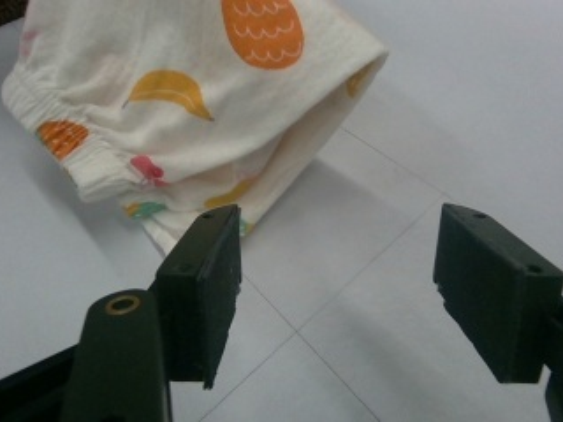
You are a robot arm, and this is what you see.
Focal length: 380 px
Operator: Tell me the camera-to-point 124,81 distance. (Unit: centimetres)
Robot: 17.8 cm
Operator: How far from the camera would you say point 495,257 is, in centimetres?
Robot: 7.2 cm
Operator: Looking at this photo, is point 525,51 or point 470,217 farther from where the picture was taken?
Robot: Point 525,51
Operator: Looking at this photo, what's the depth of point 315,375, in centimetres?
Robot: 13.7 cm
